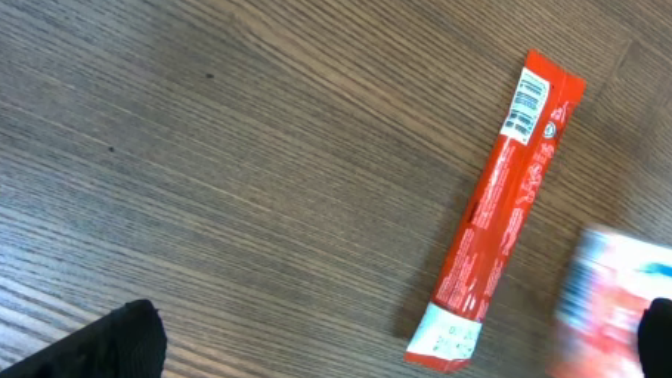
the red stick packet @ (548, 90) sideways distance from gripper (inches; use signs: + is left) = -2.7
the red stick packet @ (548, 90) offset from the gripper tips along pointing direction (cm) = 14.8
